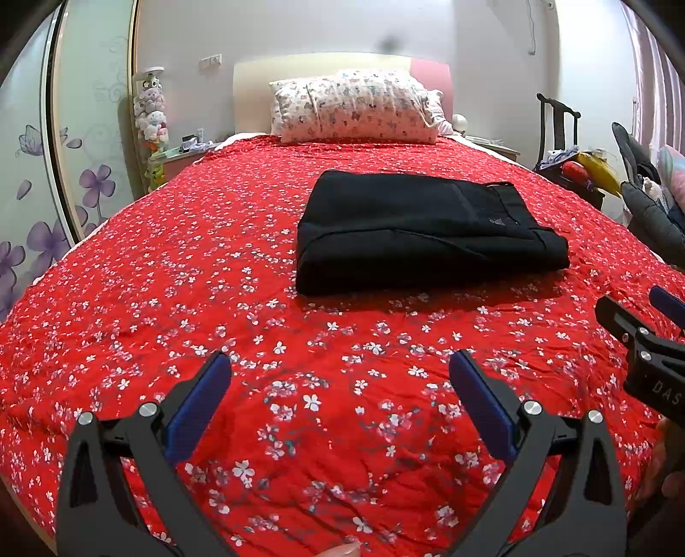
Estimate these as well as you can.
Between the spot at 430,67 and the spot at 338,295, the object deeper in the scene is the spot at 430,67.
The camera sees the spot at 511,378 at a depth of 12.2 cm.
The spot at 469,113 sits 155.2 cm from the camera.
